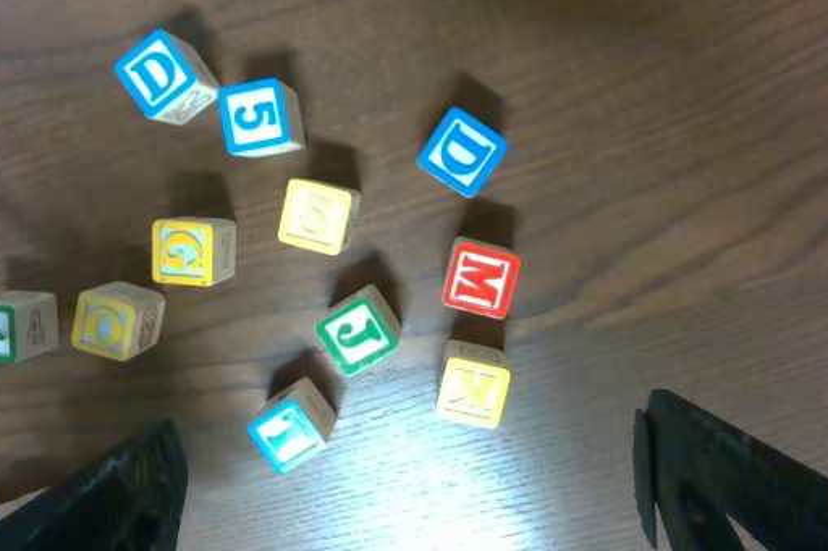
### A horizontal scan of the image sees the blue-lettered cube seen at (464, 147) before the yellow cube seen at (322, 206). At which edge, left or right, does the scan finish?
Left

### If the blue-lettered cube seen at (464, 147) and the yellow cube seen at (322, 206) were packed into a tray keeping their left-to-right order from the photo, which end would the blue-lettered cube seen at (464, 147) go in, right or left?
Right

